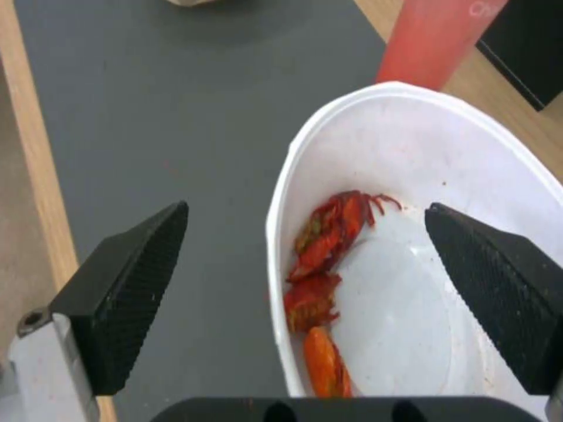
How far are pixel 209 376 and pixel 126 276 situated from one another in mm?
148

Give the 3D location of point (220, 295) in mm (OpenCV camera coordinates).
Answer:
(-50, 51, 228)

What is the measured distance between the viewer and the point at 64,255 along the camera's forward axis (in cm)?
21.7

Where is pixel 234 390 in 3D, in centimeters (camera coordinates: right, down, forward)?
(-3.5, 9.7, 20.4)

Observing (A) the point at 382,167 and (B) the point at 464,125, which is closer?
(B) the point at 464,125

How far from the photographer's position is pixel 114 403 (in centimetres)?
18.8

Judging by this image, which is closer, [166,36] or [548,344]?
[548,344]

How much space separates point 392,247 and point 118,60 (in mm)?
314

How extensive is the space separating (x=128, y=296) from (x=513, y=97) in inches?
19.89

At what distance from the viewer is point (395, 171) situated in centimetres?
26.4

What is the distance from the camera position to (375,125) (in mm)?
230

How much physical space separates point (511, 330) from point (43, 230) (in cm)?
29.3

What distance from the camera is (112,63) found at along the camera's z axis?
29.5 cm

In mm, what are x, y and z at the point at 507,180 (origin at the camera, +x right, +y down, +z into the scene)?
(178, -18, 225)

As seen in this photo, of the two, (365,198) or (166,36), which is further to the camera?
(166,36)

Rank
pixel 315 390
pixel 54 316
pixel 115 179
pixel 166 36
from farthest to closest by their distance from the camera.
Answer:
pixel 166 36 → pixel 115 179 → pixel 315 390 → pixel 54 316

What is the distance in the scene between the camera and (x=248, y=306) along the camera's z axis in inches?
8.99

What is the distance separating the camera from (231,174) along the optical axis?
0.888 ft

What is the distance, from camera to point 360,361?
22.8cm

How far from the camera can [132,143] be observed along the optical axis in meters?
0.264

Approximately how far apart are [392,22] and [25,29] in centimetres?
44.4

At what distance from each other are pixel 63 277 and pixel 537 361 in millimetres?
268

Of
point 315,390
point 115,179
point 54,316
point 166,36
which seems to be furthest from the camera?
point 166,36
